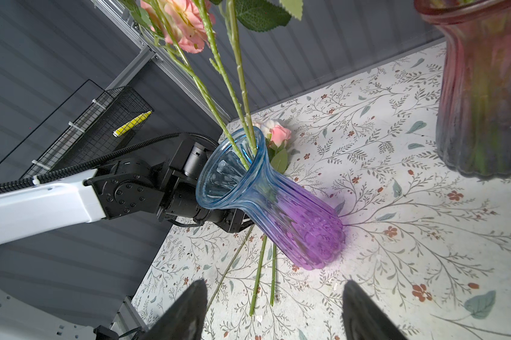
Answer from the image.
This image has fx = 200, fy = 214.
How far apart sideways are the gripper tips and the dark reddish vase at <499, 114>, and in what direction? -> 8.5 in to the right
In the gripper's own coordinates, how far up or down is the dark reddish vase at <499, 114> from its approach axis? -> 1.9 in up
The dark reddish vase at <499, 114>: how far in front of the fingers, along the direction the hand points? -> ~5.2 in
